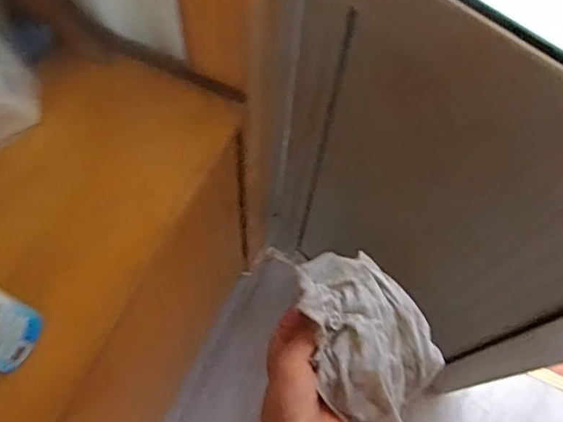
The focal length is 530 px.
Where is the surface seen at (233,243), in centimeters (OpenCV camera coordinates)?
(-11.9, 7.7, 129.7)

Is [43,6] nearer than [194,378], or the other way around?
[43,6]

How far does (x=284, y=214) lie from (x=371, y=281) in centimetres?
72.3

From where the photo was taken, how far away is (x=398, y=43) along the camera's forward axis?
21.85 inches

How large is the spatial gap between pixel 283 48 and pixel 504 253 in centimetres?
44.2

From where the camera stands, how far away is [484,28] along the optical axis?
1.519 feet

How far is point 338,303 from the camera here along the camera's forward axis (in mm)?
387

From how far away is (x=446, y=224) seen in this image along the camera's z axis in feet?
2.745

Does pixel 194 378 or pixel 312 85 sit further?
pixel 194 378

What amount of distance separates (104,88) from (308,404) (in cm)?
48.1

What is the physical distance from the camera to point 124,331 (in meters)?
1.130

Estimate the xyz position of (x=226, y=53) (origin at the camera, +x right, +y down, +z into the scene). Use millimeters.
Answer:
(-63, -182, 591)

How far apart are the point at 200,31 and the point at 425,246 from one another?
1.722 ft

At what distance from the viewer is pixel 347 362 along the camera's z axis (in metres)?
0.373

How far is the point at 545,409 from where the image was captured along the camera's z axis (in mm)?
1249

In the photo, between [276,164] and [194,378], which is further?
[194,378]

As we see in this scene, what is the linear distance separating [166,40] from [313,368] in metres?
0.442

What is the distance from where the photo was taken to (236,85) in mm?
640

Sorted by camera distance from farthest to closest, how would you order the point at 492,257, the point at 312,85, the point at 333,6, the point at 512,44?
the point at 492,257 > the point at 312,85 > the point at 333,6 > the point at 512,44

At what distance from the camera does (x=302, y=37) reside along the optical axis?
651 mm

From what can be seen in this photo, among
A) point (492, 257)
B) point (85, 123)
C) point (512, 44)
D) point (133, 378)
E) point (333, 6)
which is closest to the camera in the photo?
point (512, 44)

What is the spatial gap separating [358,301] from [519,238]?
18.21 inches

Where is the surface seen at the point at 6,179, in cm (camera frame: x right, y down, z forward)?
(-32.6, -3.8, 61.4)
